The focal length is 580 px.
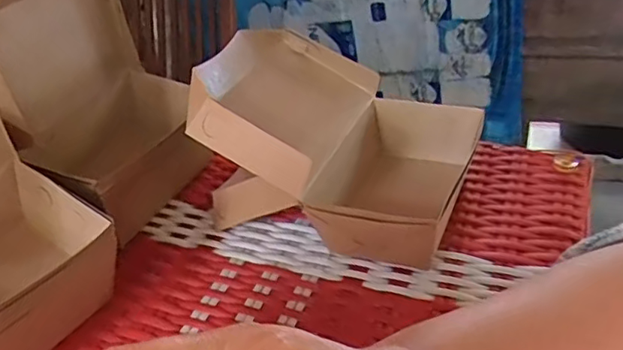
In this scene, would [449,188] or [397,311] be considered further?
[449,188]

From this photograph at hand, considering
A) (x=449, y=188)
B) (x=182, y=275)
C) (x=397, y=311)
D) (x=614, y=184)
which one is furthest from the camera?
(x=614, y=184)

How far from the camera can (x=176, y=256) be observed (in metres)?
0.423

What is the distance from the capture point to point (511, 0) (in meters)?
1.606

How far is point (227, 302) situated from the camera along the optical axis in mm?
383

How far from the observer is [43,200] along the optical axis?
1.252 feet

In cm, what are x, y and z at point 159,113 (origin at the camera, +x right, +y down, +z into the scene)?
(-13.1, -5.3, 49.8)

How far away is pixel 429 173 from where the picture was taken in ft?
1.557

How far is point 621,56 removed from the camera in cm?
179.1

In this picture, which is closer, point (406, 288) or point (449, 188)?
point (406, 288)

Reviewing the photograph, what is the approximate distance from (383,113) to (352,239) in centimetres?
13.1

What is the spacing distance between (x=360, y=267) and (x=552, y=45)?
5.239 ft

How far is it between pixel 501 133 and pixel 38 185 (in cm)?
167.0

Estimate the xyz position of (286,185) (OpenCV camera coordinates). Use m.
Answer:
(-0.016, 0.007, 0.376)

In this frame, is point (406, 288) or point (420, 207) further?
point (420, 207)

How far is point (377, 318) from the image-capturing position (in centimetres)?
36.1

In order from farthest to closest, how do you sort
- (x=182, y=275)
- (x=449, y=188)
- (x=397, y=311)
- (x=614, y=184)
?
(x=614, y=184) → (x=449, y=188) → (x=182, y=275) → (x=397, y=311)

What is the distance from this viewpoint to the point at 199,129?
1.261 feet

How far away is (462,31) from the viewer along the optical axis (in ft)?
5.326

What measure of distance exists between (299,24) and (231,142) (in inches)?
51.03

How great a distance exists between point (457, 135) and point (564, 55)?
1.503 meters

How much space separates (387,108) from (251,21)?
1.212m

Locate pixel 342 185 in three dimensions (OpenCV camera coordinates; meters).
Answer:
(0.023, 0.008, 0.429)
